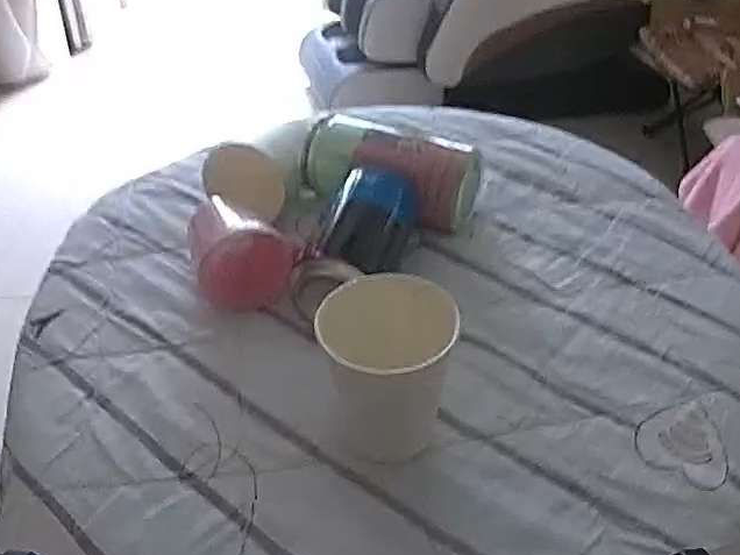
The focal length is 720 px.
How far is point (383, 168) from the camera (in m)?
0.53
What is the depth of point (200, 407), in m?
0.43
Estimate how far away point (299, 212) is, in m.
0.57
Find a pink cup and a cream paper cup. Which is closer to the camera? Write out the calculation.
Pink cup: at (247, 258), depth ≈ 47.3 cm
Cream paper cup: at (389, 332), depth ≈ 37.7 cm
Comparison: 37.7 < 47.3
Answer: cream paper cup
